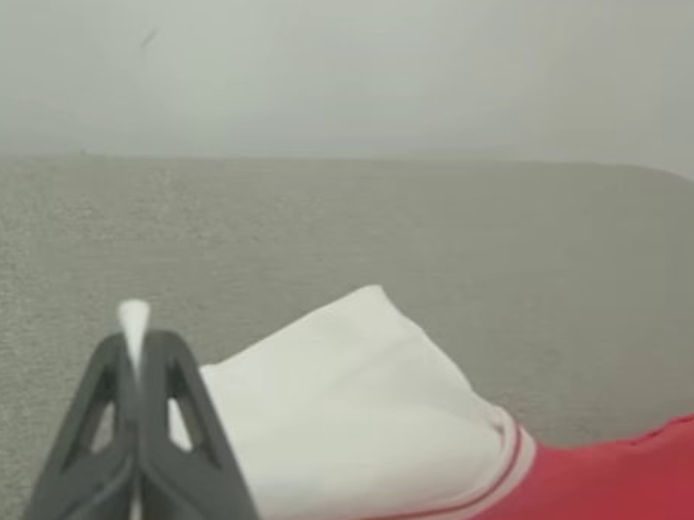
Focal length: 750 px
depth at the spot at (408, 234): 16.8 inches
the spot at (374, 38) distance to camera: 24.5 inches
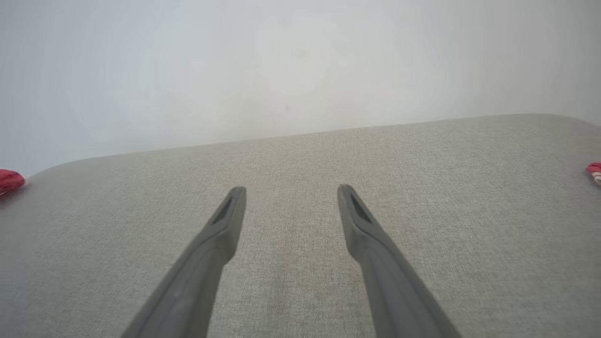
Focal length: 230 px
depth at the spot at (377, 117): 20.6 inches
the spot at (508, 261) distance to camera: 5.8 inches
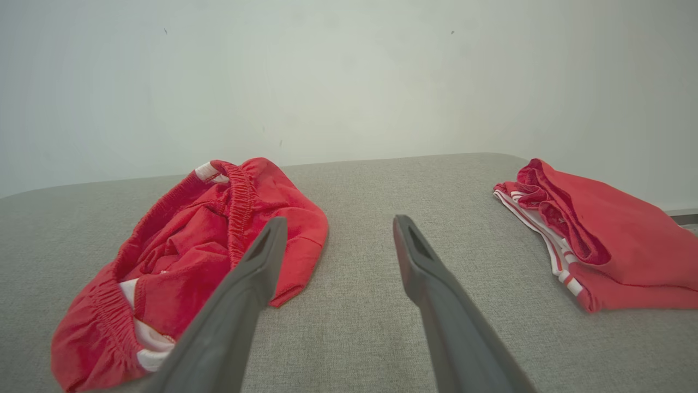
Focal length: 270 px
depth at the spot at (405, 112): 24.1 inches
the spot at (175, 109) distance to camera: 23.5 inches
